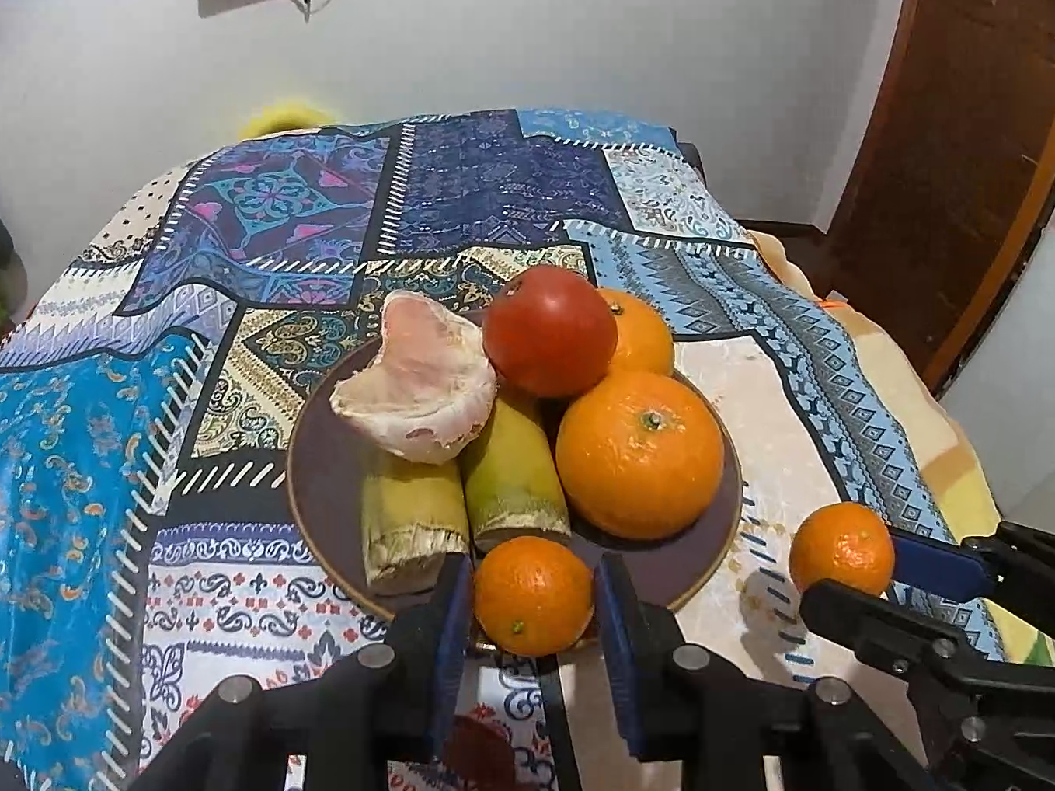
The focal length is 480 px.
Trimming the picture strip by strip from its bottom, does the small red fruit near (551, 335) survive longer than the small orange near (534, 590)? Yes
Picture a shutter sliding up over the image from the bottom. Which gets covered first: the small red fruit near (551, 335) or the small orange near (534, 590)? The small orange
